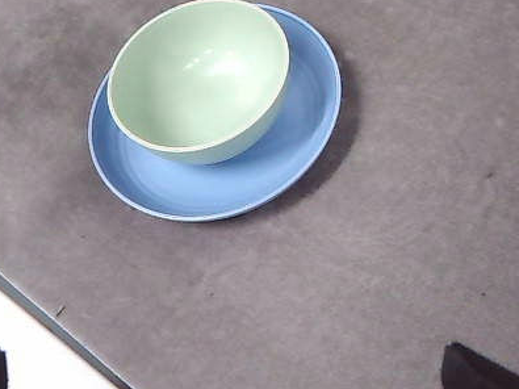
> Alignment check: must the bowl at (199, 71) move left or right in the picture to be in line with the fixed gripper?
Right
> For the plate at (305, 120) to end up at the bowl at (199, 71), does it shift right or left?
Left
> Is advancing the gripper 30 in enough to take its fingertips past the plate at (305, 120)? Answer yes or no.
Yes
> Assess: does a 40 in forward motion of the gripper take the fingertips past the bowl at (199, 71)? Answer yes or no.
Yes
